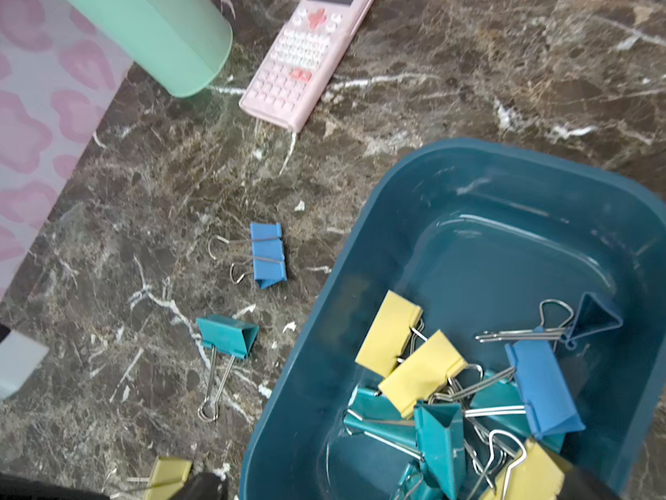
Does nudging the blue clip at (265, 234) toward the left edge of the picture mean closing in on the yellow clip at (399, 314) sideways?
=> no
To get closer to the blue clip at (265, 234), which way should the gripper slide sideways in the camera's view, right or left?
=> left
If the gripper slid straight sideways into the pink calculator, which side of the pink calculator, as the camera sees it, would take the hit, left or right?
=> right
